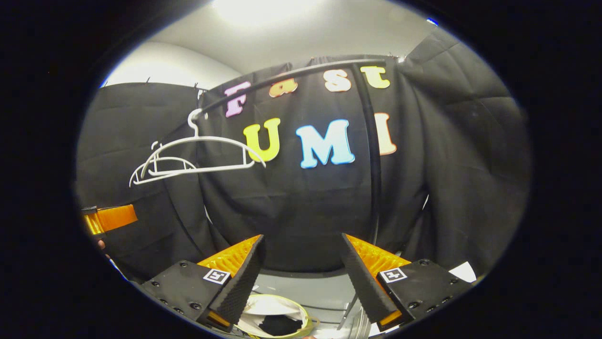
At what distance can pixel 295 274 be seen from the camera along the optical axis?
1.103 metres

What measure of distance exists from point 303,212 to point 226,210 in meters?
0.607

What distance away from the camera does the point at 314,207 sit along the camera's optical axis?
939mm

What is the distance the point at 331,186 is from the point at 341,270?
95.4cm

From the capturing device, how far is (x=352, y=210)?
2.956 ft

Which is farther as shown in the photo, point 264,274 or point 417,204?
point 264,274

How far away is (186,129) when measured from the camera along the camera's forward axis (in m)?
1.037

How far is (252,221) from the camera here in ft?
3.332

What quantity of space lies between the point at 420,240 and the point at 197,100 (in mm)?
2365

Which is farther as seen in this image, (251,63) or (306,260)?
(251,63)

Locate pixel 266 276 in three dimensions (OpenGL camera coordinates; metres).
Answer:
(-0.351, -1.197, -1.124)

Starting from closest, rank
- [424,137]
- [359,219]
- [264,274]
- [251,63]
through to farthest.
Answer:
[424,137]
[359,219]
[264,274]
[251,63]

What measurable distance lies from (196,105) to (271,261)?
1785mm

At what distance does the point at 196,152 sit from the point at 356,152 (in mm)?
1266

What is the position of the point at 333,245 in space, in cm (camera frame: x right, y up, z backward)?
(23.8, -63.4, -96.8)

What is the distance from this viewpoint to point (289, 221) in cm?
97.4

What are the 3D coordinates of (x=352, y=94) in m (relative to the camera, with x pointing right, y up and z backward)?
(0.339, 0.570, -0.861)

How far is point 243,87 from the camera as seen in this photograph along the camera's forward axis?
1.065m

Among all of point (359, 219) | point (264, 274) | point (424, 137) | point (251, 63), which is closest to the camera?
point (424, 137)

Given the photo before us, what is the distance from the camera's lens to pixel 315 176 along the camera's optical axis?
3.042 feet

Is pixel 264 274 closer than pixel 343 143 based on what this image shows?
No

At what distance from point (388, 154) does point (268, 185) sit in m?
0.802

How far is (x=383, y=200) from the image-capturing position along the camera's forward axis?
0.860 metres
